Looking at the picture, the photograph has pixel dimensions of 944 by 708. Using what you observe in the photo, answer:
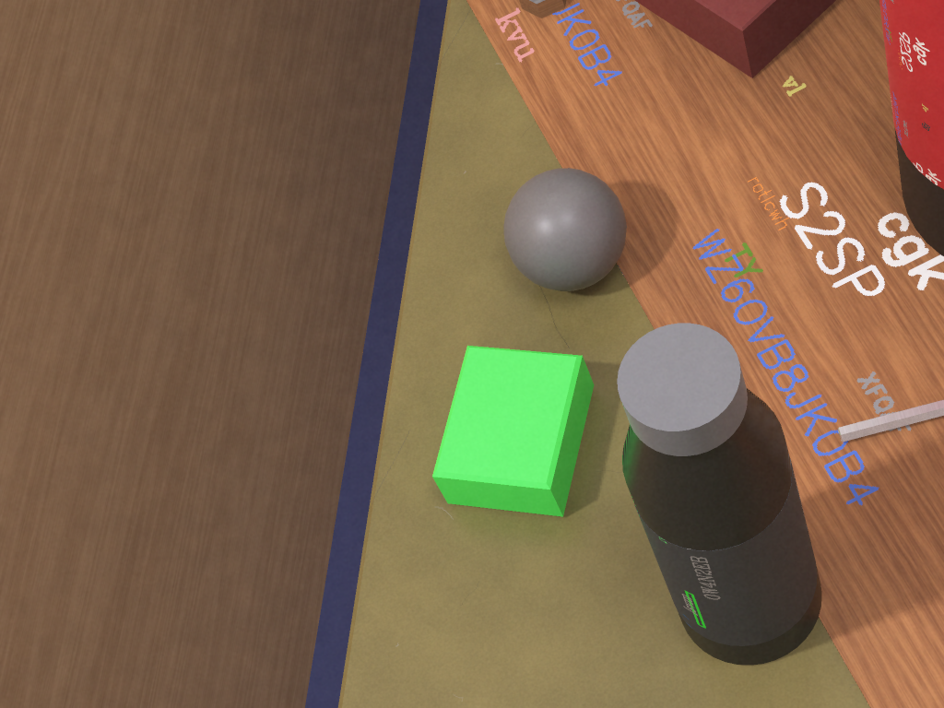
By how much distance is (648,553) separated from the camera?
2.041 feet

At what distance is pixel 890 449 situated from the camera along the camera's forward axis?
0.619 m

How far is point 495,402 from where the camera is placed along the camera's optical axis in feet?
2.088

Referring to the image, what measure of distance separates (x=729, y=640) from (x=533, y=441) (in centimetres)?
9.0

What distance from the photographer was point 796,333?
0.647 m

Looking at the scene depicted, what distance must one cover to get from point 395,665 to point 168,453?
0.701m

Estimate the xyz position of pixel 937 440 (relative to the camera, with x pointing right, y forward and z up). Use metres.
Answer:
(0.140, 0.617, -0.026)

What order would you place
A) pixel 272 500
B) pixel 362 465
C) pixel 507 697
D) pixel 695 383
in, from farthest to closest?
pixel 362 465, pixel 272 500, pixel 507 697, pixel 695 383

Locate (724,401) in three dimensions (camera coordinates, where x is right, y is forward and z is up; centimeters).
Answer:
(6.0, 48.7, -1.1)

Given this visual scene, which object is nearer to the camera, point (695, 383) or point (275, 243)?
point (695, 383)

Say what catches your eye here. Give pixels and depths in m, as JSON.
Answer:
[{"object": "block", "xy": [514, 430], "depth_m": 0.630}, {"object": "ball", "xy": [565, 230], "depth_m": 0.644}]

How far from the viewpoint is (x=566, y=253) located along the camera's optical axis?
646mm

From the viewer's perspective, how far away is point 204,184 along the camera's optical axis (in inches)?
53.87

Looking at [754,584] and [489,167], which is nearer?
[754,584]

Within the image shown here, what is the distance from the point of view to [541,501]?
62.7 cm

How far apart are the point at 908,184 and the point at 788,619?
0.489ft

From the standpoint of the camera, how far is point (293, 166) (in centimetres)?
153.4

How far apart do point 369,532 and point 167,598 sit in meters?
0.675
